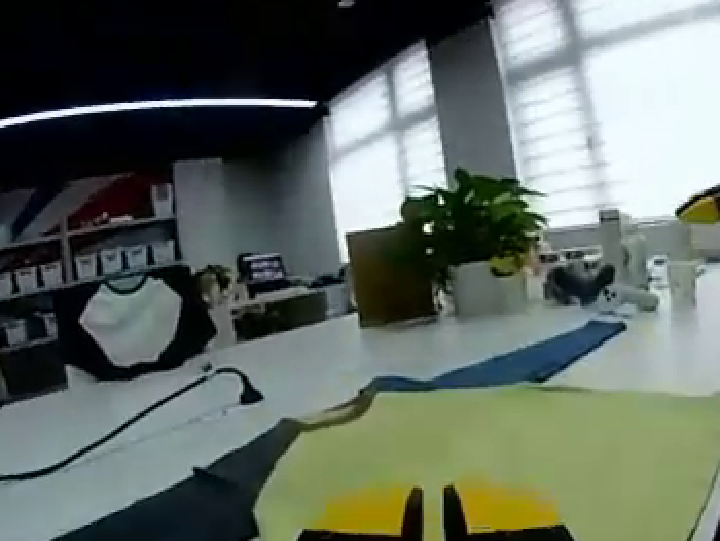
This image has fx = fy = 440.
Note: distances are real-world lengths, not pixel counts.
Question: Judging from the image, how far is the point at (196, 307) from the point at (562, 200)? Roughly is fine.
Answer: approximately 224 centimetres

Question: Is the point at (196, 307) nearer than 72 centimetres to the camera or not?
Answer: no

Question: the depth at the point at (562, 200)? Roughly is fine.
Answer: approximately 249 centimetres

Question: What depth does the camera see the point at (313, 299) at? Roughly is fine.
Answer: approximately 350 centimetres

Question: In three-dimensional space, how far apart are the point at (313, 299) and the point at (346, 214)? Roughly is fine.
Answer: approximately 133 centimetres

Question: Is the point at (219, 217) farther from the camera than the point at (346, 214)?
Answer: yes

